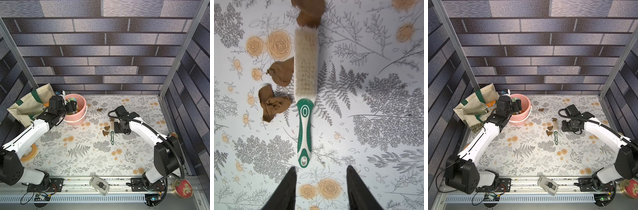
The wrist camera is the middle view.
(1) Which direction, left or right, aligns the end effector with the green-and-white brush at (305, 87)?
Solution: Left, I think.
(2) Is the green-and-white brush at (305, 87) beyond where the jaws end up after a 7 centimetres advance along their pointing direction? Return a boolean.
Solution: true
